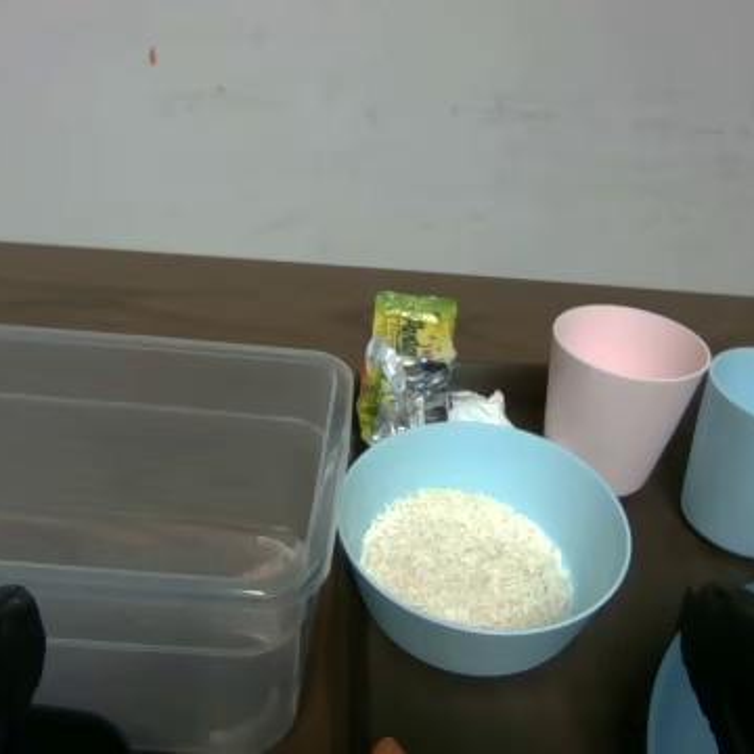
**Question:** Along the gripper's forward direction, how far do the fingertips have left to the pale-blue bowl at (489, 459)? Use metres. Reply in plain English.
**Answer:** The approach-axis offset between the TCP and the pale-blue bowl at (489, 459) is 0.207 metres.

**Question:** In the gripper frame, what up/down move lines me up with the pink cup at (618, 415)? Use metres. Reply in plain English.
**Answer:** For the arm to point straight at the pink cup at (618, 415), its up/down shift in gripper coordinates is 0.087 metres down.

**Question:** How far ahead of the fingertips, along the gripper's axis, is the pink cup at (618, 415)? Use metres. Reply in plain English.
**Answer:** In the pointing direction, the distance still to close between the jaws and the pink cup at (618, 415) is 0.214 metres.

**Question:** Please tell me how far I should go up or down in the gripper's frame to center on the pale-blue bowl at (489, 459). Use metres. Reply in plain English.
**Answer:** The TCP, moving up or down in the gripper's own frame to center on the pale-blue bowl at (489, 459), needs to go 0.107 metres down.

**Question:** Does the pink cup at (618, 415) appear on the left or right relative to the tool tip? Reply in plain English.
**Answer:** The side of the gripper that the pink cup at (618, 415) is on is the right.

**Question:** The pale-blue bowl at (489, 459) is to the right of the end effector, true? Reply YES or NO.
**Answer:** YES

